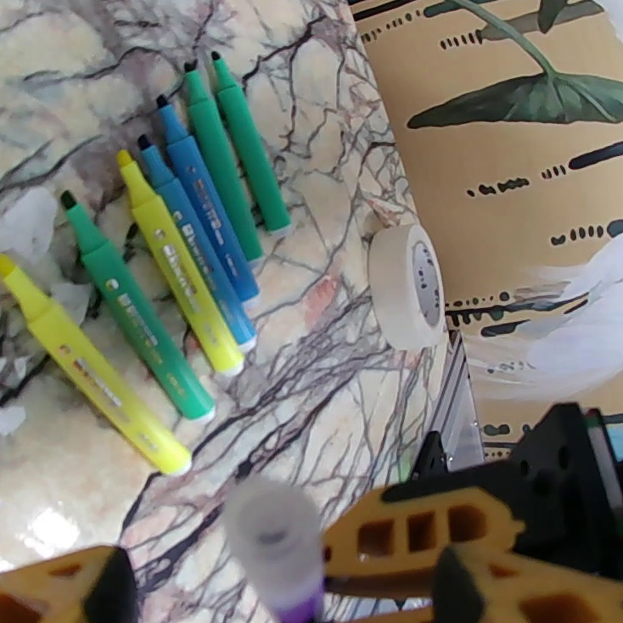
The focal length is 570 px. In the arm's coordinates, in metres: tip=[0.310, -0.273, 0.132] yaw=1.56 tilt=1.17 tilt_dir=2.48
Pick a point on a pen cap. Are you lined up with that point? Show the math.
Pen cap: at (270, 520)
Where the gripper would land if lowered vertically: (256, 554)
Offset right in the picture ≈ -0.009 m (measured parallel to the ground, though from here the point appears right of the landing spot)
Offset up in the picture ≈ 0.007 m
Picture right, in the arm's axes = (cos(yaw), sin(yaw)) = (cos(1.56), sin(1.56)) = (0.011, 1.000)
Picture up, in the arm's axes = (-sin(yaw), cos(yaw)) = (-1.000, 0.011)
Move = offset right * picture right + offset up * picture up = -0.009 * (0.011, 1.000) + 0.007 * (-1.000, 0.011) = (-0.007, -0.009) m
Goal = tip + move = (0.310, -0.273) + (-0.007, -0.009) = (0.303, -0.282) m
Distance to move = sqrt((-0.007)^2 + (-0.009)^2) = 0.011 m
Lined up (within 0.02 m)? 0.011 < 0.02, so yes
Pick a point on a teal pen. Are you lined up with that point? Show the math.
Teal pen: at (130, 309)
Where the gripper would land if lowered vertically: (256, 554)
Offset right in the picture ≈ 0.067 m (measured parallel to the ground, though from here the point appears left of the landing spot)
Offset up in the picture ≈ 0.085 m
Picture right, in the arm's axes = (cos(yaw), sin(yaw)) = (cos(1.56), sin(1.56)) = (0.011, 1.000)
Picture up, in the arm's axes = (-sin(yaw), cos(yaw)) = (-1.000, 0.011)
Move = offset right * picture right + offset up * picture up = 0.067 * (0.011, 1.000) + 0.085 * (-1.000, 0.011) = (-0.084, 0.068) m
Goal = tip + move = (0.310, -0.273) + (-0.084, 0.068) = (0.226, -0.205) m
Distance to move = sqrt((-0.084)^2 + 0.068^2) = 0.108 m
Lined up (within 0.02 m)? 0.108 >= 0.02, so no
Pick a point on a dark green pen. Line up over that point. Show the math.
Dark green pen: at (210, 134)
Where the gripper would land if lowered vertically: (256, 554)
Offset right in the picture ≈ 0.109 m (measured parallel to the ground, though from here the point appears left of the landing spot)
Offset up in the picture ≈ 0.195 m
Picture right, in the arm's axes = (cos(yaw), sin(yaw)) = (cos(1.56), sin(1.56)) = (0.011, 1.000)
Picture up, in the arm's axes = (-sin(yaw), cos(yaw)) = (-1.000, 0.011)
Move = offset right * picture right + offset up * picture up = 0.109 * (0.011, 1.000) + 0.195 * (-1.000, 0.011) = (-0.194, 0.111) m
Goal = tip + move = (0.310, -0.273) + (-0.194, 0.111) = (0.116, -0.162) m
Distance to move = sqrt((-0.194)^2 + 0.111^2) = 0.224 m
Already lined up (within 0.02 m)? 0.224 >= 0.02, so no
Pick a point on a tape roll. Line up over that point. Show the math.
Tape roll: at (401, 263)
Where the gripper would land if lowered vertically: (256, 554)
Offset right in the picture ≈ 0.348 m
Offset up in the picture ≈ 0.199 m
Picture right, in the arm's axes = (cos(yaw), sin(yaw)) = (cos(1.56), sin(1.56)) = (0.011, 1.000)
Picture up, in the arm's axes = (-sin(yaw), cos(yaw)) = (-1.000, 0.011)
Move = offset right * picture right + offset up * picture up = 0.348 * (0.011, 1.000) + 0.199 * (-1.000, 0.011) = (-0.195, 0.350) m
Goal = tip + move = (0.310, -0.273) + (-0.195, 0.350) = (0.115, 0.077) m
Distance to move = sqrt((-0.195)^2 + 0.350^2) = 0.401 m
Already lined up (within 0.02 m)? 0.401 >= 0.02, so no
